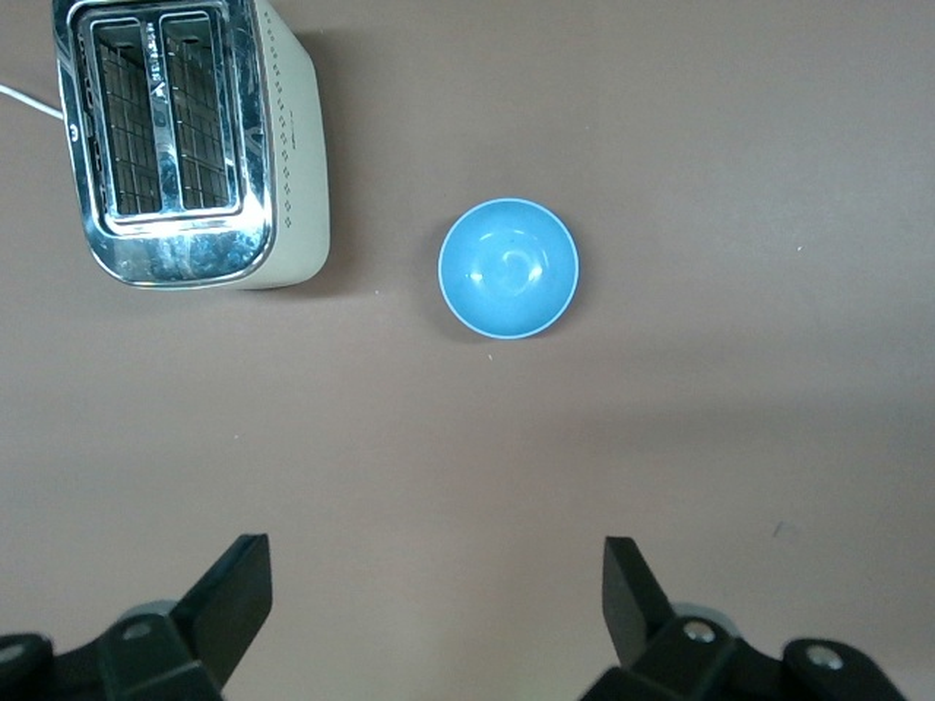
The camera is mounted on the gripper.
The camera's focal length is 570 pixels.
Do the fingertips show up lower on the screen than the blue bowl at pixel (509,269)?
yes
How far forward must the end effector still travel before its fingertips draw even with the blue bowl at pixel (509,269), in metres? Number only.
0.428
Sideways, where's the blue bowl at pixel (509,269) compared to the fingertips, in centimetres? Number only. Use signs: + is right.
4.7
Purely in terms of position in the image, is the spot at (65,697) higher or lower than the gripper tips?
lower
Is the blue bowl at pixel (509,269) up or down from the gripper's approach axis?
up
